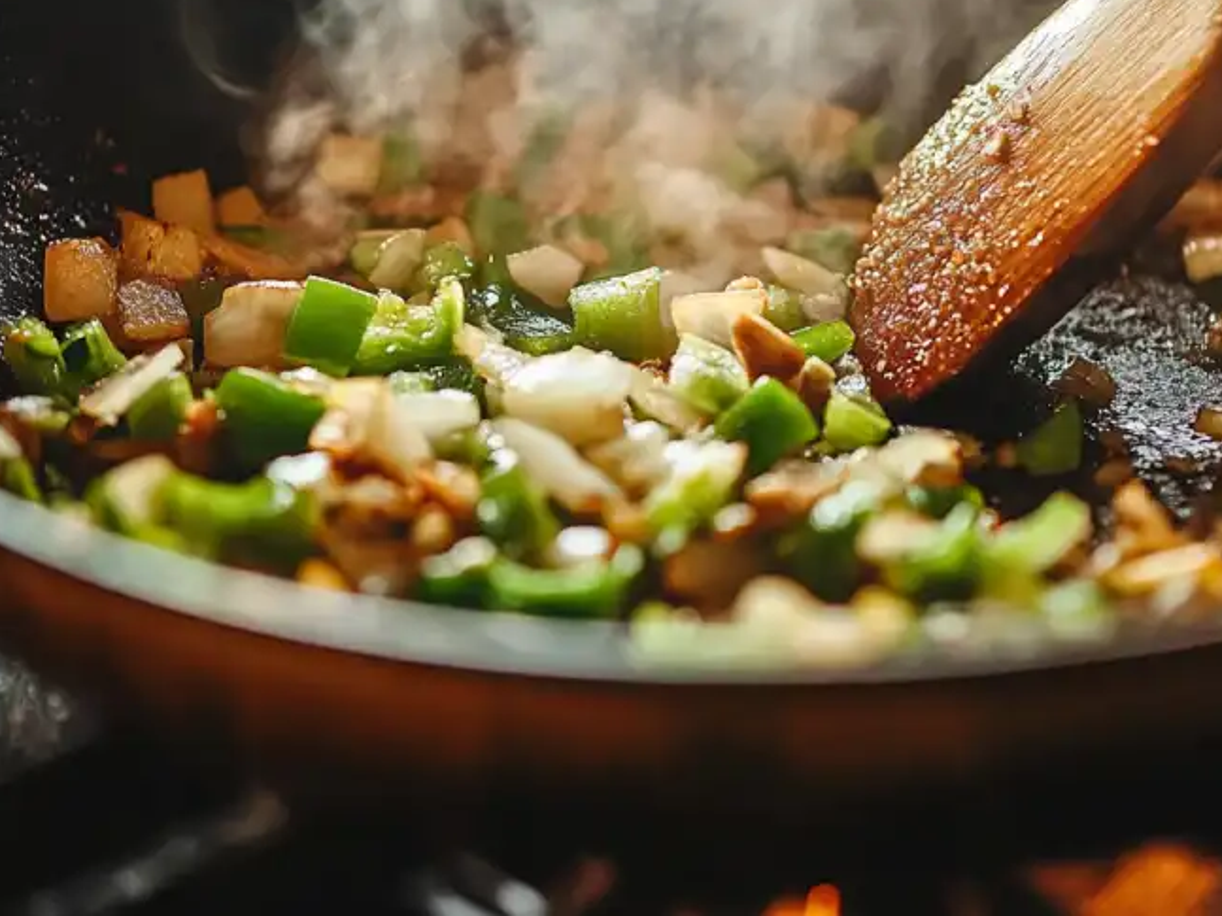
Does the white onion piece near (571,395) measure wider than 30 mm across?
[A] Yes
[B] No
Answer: B
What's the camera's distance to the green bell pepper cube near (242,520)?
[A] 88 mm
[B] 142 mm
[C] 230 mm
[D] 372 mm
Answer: D
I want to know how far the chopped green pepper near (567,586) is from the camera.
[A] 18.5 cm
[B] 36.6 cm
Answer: B
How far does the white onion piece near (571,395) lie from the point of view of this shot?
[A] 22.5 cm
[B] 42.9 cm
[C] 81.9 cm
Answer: B
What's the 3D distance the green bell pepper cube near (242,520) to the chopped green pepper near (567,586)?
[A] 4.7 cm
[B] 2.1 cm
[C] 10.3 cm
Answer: A
